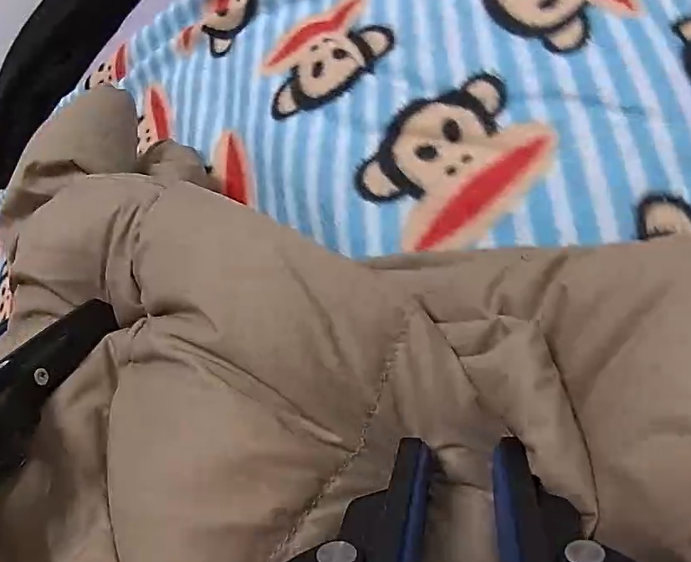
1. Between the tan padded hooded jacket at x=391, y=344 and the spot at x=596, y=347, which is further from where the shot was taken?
the tan padded hooded jacket at x=391, y=344
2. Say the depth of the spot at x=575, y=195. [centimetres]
17 centimetres
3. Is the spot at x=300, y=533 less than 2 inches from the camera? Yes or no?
no
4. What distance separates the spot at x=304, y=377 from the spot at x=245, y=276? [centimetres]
3 centimetres
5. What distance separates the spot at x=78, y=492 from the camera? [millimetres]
134 millimetres
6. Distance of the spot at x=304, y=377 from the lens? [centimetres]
12 centimetres
